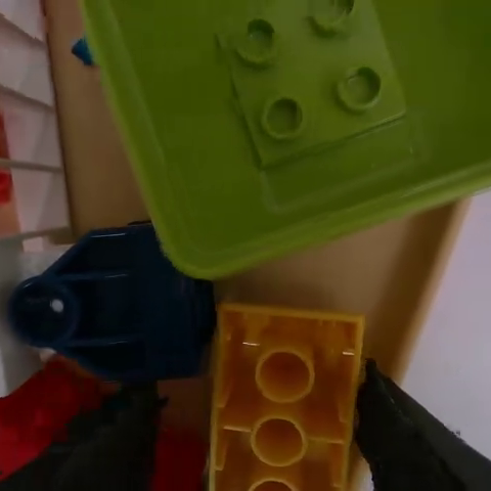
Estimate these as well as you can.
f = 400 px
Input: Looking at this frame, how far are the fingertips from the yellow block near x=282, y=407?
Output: About 0.9 centimeters.
